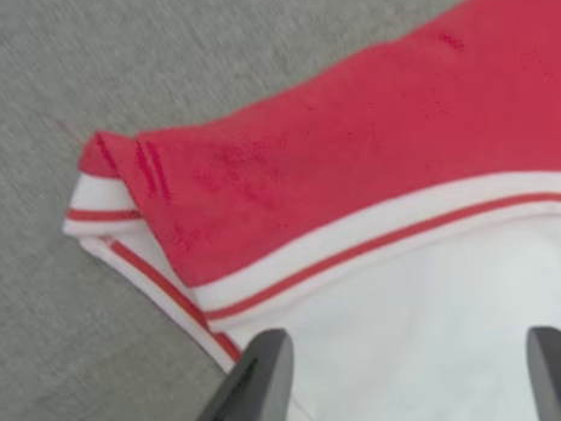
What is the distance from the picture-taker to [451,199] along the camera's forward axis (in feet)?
0.640

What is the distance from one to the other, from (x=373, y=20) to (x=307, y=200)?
0.072m

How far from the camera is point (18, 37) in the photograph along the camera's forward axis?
21.4 centimetres

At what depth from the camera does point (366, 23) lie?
21.8cm

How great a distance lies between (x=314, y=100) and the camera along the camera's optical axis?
0.661ft

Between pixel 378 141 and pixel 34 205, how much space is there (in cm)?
10.8

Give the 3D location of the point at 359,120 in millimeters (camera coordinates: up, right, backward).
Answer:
(30, 26, -202)

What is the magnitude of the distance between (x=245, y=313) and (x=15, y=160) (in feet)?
0.276

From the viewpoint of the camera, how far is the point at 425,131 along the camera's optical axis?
203 mm

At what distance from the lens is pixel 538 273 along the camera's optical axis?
0.193m

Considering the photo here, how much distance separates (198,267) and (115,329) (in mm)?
37

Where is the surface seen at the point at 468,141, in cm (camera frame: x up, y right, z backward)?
(2.5, 6.5, -20.3)

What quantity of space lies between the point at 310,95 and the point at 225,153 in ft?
0.112

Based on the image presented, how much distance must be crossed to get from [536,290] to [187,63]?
0.138 metres

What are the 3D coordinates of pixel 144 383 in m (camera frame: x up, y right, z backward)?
(-0.055, -0.043, -0.199)

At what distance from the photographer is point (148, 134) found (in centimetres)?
18.9

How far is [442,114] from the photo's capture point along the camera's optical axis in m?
0.205

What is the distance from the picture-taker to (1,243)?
204 mm
